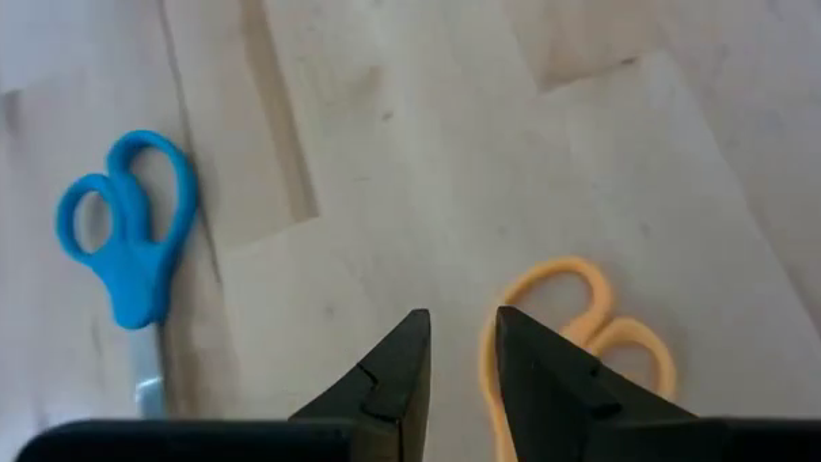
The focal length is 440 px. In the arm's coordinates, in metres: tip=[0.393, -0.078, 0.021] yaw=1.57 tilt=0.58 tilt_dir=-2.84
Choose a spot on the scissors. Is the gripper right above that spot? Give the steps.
Scissors: at (133, 262)
Where the gripper would land: (473, 329)
Error right in the picture ≈ -0.124 m
Error up in the picture ≈ 0.025 m
Picture right, in the arm's axes = (cos(yaw), sin(yaw)) = (cos(1.57), sin(1.57)) = (0.001, 1.000)
Picture up, in the arm's axes = (-sin(yaw), cos(yaw)) = (-1.000, 0.001)
Move = error right · picture right + error up · picture up = -0.124 · (0.001, 1.000) + 0.025 · (-1.000, 0.001) = (-0.025, -0.124) m
New position = tip + move = (0.393, -0.078) + (-0.025, -0.124) = (0.368, -0.202) m
Distance to move = √((-0.025)² + (-0.124)²) = 0.126 m
Lined up (within 0.02 m)? 0.126 ≥ 0.02, so no
